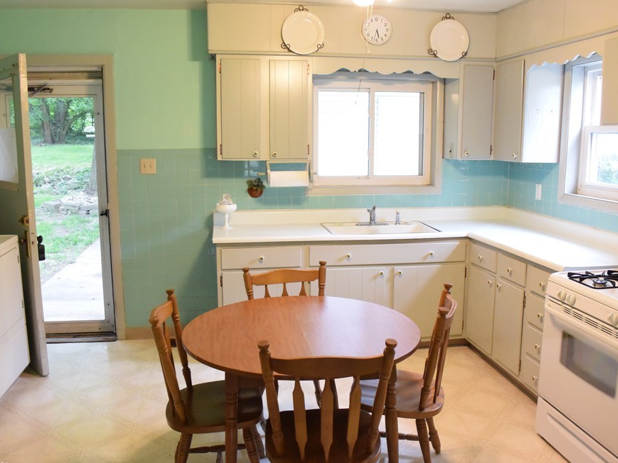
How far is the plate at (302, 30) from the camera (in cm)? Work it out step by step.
Edge pixels: (302, 6), (302, 55)
Actual span ≈ 35.0 cm
Apparent span = 55 - 6 = 49 px
Focal length ≈ 550 px
Depth = focal length * actual span / apparent span = 550 * 35.0 / 49 = 392.9 cm
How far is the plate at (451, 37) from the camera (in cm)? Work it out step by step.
Edge pixels: (448, 13), (448, 61)
Actual span ≈ 35.5 cm
Apparent span = 61 - 13 = 48 px
Depth = focal length * actual span / apparent span = 550 * 35.5 / 48 = 406.8 cm
